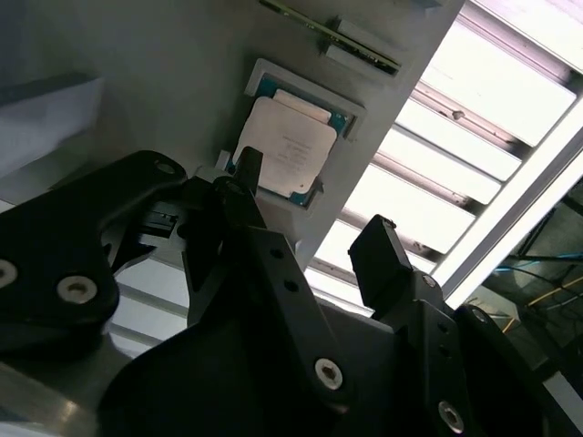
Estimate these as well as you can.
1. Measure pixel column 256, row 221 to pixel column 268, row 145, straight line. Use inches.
3.3 inches.
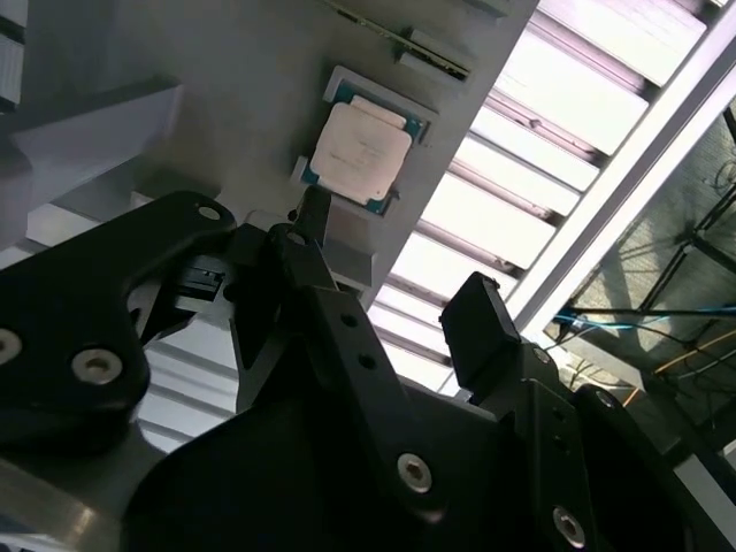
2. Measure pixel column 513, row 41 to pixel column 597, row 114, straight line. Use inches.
2.5 inches.
